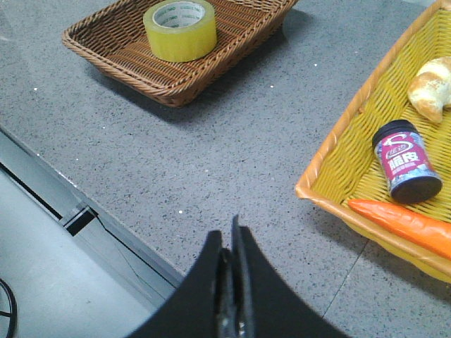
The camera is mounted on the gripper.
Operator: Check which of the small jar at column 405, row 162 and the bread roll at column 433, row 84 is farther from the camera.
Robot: The bread roll.
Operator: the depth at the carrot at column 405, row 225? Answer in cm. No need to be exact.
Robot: About 32cm.
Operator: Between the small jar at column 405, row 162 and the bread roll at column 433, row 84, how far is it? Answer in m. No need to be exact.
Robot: My estimate is 0.14m.
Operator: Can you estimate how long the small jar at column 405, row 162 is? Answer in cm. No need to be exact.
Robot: It's about 9cm long.
